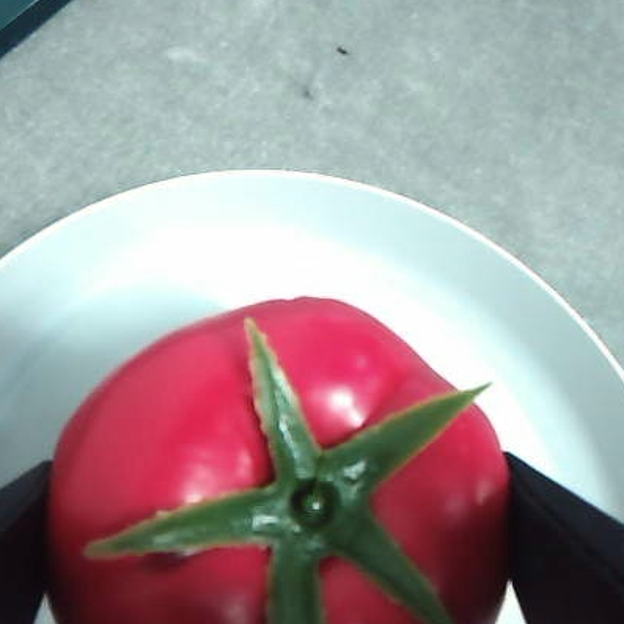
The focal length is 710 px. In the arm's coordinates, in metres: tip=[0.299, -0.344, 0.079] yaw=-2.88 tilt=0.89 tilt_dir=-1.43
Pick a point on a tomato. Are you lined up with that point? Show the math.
Tomato: at (277, 511)
Where the gripper would land, going straight down: (286, 477)
Error right in the image: about -0.005 m
Error up in the image: about -0.011 m
Image right, in the arm's axes = (cos(yaw), sin(yaw)) = (cos(-2.88), sin(-2.88)) = (-0.966, -0.259)
Image up, in the arm's axes = (-sin(yaw), cos(yaw)) = (0.259, -0.966)
Move = error right * image right + error up * image up = -0.005 * (-0.966, -0.259) + (-0.011) * (0.259, -0.966) = (0.002, 0.012) m
Goal = tip + move = (0.299, -0.344) + (0.002, 0.012) = (0.301, -0.332) m
Distance to move = sqrt(0.002^2 + 0.012^2) = 0.012 m
Lined up (within 0.02 m)? 0.012 < 0.02, so yes
